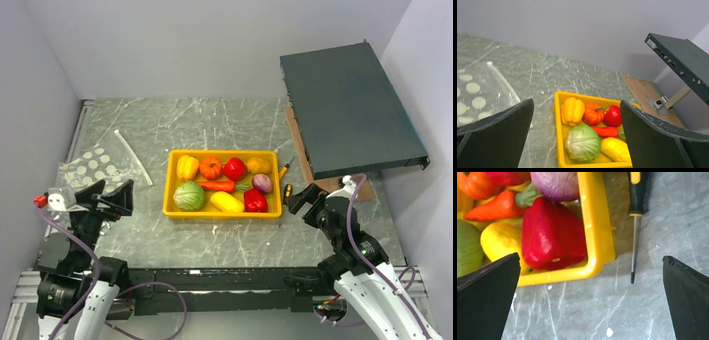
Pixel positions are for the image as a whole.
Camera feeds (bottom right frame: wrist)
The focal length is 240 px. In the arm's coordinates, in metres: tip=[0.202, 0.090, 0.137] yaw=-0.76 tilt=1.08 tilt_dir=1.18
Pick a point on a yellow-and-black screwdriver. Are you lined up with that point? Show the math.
Yellow-and-black screwdriver: pixel (636, 179)
Going straight down, the gripper lands at: (663, 256)
Offset right in the image ≈ -0.018 m
Offset up in the image ≈ 0.080 m
Image right, in the arm's axes = (cos(yaw), sin(yaw)) = (cos(-0.76), sin(-0.76)) = (0.725, -0.689)
Image up, in the arm's axes = (-sin(yaw), cos(yaw)) = (0.689, 0.725)
Move = offset right · image right + offset up · image up = -0.018 · (0.725, -0.689) + 0.080 · (0.689, 0.725) = (0.042, 0.070) m
New position = tip + move = (0.202, 0.090) + (0.042, 0.070) = (0.244, 0.160) m
Length of the move = √(0.042² + 0.070²) = 0.082 m
Lined up (within 0.02 m)? 0.082 ≥ 0.02, so no
